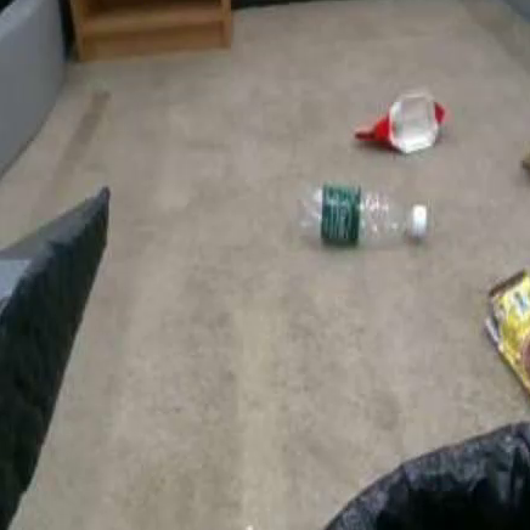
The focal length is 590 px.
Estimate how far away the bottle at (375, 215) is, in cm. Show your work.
Actual size ≈ 19.2 cm
Edges: (302, 215), (428, 215)
Size in the image = 428 - 302 = 126 px
Distance from the camera = focal length · actual size / size in the image = 590 · 19.2 / 126 = 89.9 cm
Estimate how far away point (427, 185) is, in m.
0.975
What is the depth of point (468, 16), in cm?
165.2
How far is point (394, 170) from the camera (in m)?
1.017
